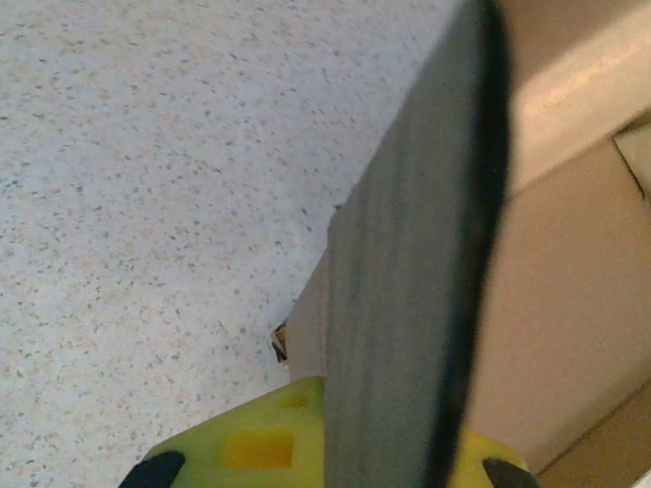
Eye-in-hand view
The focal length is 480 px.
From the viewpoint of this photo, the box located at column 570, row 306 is 0.308 metres away.
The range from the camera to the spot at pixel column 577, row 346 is 0.307 metres.
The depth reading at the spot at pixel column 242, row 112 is 0.313 metres.
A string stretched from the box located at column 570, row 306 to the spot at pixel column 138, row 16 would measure 0.347 metres.
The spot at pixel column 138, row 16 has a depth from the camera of 0.315 metres.
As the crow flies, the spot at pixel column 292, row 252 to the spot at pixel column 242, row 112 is 0.100 metres.
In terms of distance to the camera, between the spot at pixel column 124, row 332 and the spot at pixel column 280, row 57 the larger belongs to the spot at pixel column 280, row 57.
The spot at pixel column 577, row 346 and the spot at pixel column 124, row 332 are 0.282 metres apart.
